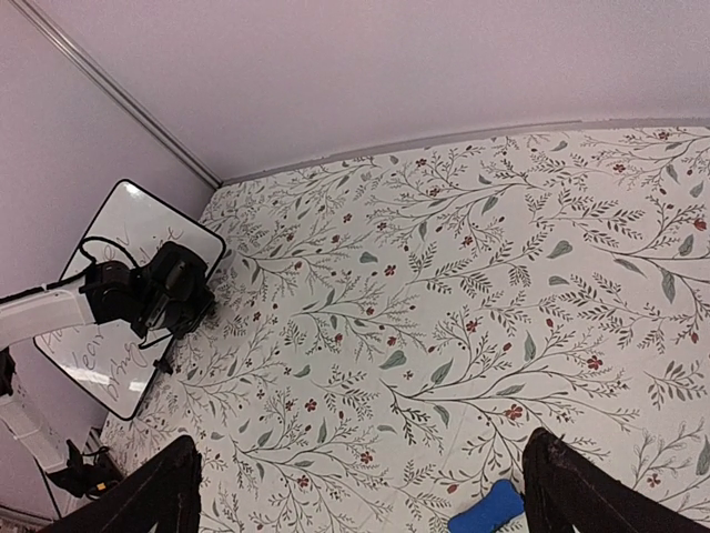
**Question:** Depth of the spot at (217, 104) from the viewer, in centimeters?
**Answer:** 70.5 cm

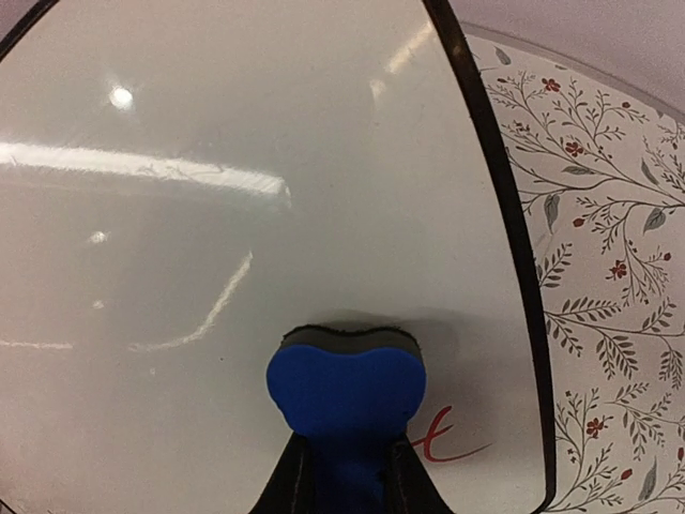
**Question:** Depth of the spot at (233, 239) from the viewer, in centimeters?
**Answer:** 9.2 cm

